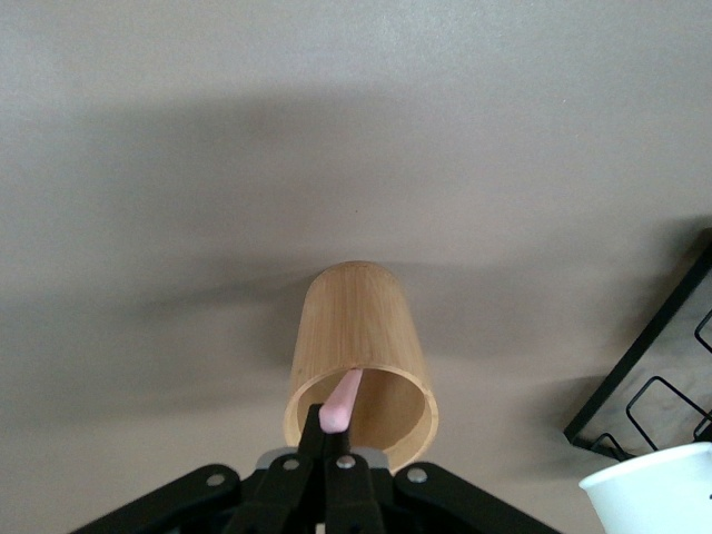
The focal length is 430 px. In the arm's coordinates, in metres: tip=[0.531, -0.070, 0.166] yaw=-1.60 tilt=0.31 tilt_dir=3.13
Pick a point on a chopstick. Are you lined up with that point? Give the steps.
Chopstick: at (340, 402)
Where the gripper would land: (332, 377)
Gap right in the image ≈ 0.004 m
Gap up in the image ≈ 0.011 m (measured parallel to the ground, though from here the point appears below the landing spot)
Image right, in the arm's axes = (cos(yaw), sin(yaw)) = (cos(-1.60), sin(-1.60)) = (-0.029, -1.000)
Image up, in the arm's axes = (-sin(yaw), cos(yaw)) = (1.000, -0.029)
Move = gap right × image right + gap up × image up = 0.004 × (-0.029, -1.000) + 0.011 × (1.000, -0.029) = (0.011, -0.004) m
Goal = tip + move = (0.531, -0.070) + (0.011, -0.004) = (0.542, -0.074) m
Distance to move = √(0.011² + (-0.004)²) = 0.012 m
Lined up (within 0.02 m)? 0.012 < 0.02, so yes
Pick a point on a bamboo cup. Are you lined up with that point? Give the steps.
Bamboo cup: at (358, 350)
Where the gripper would land: (332, 377)
Gap right in the image ≈ 0.011 m
Gap up in the image ≈ -0.009 m (measured parallel to the ground, though from here the point appears above the landing spot)
Image right, in the arm's axes = (cos(yaw), sin(yaw)) = (cos(-1.60), sin(-1.60)) = (-0.029, -1.000)
Image up, in the arm's axes = (-sin(yaw), cos(yaw)) = (1.000, -0.029)
Move = gap right × image right + gap up × image up = 0.011 × (-0.029, -1.000) + (-0.009) × (1.000, -0.029) = (-0.009, -0.011) m
Goal = tip + move = (0.531, -0.070) + (-0.009, -0.011) = (0.522, -0.081) m
Distance to move = √((-0.009)² + (-0.011)²) = 0.014 m
Lined up (within 0.02 m)? 0.014 < 0.02, so yes
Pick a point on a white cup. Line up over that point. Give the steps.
White cup: at (656, 494)
Where the gripper would land: (332, 377)
Gap right in the image ≈ 0.203 m
Gap up in the image ≈ -0.126 m
Image right, in the arm's axes = (cos(yaw), sin(yaw)) = (cos(-1.60), sin(-1.60)) = (-0.029, -1.000)
Image up, in the arm's axes = (-sin(yaw), cos(yaw)) = (1.000, -0.029)
Move = gap right × image right + gap up × image up = 0.203 × (-0.029, -1.000) + (-0.126) × (1.000, -0.029) = (-0.132, -0.199) m
Goal = tip + move = (0.531, -0.070) + (-0.132, -0.199) = (0.399, -0.269) m
Distance to move = √((-0.132)² + (-0.199)²) = 0.239 m
Lined up before moving (within 0.02 m)? 0.239 ≥ 0.02, so no
